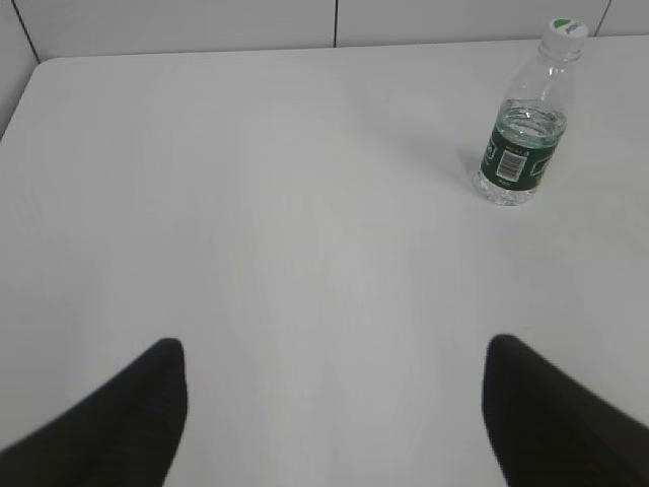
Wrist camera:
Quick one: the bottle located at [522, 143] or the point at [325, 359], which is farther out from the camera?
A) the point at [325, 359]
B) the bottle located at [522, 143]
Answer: B) the bottle located at [522, 143]
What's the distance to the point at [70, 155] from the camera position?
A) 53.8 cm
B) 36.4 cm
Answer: A) 53.8 cm
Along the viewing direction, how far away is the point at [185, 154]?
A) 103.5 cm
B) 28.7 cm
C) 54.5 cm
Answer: C) 54.5 cm
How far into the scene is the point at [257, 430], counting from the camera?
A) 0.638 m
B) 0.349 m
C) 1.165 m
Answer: B) 0.349 m
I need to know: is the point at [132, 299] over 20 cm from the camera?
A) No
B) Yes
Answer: B) Yes
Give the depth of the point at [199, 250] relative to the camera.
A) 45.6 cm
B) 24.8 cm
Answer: A) 45.6 cm
